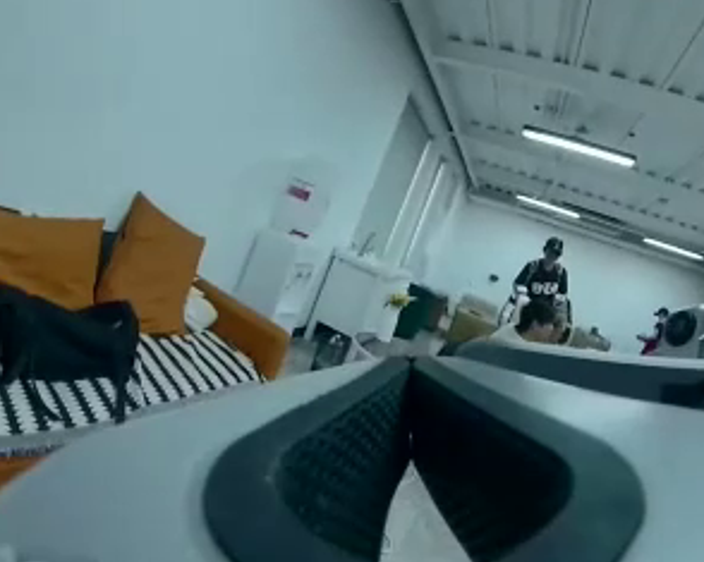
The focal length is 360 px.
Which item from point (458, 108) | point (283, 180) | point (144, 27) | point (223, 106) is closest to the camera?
point (144, 27)

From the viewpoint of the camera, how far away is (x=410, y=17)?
2236mm

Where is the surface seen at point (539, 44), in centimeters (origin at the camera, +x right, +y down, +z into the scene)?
(145.6, -180.7, 216.4)

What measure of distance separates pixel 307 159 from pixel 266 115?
37.8cm

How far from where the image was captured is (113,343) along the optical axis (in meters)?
0.975

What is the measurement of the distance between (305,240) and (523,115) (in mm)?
3039

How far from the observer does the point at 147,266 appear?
1.361 metres

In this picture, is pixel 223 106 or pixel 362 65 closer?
pixel 223 106

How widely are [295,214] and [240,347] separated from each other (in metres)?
0.828

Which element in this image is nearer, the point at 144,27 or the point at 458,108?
the point at 144,27

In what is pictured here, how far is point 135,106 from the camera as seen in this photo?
1.185 metres

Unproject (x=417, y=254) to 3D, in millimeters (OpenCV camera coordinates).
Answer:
(861, -332, 4744)

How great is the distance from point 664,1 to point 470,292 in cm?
427.9

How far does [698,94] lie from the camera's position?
1.758 m

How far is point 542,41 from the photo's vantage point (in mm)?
2120

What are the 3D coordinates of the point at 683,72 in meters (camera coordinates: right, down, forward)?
(2.371, -1.364, 1.639)

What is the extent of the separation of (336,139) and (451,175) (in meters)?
2.835

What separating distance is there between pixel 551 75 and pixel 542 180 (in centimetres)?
245.6

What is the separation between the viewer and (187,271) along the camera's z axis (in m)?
1.531

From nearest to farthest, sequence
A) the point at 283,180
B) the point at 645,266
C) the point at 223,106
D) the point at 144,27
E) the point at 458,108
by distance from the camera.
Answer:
the point at 144,27 → the point at 223,106 → the point at 283,180 → the point at 458,108 → the point at 645,266

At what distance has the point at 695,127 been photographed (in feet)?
6.582

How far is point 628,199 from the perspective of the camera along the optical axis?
4145 millimetres
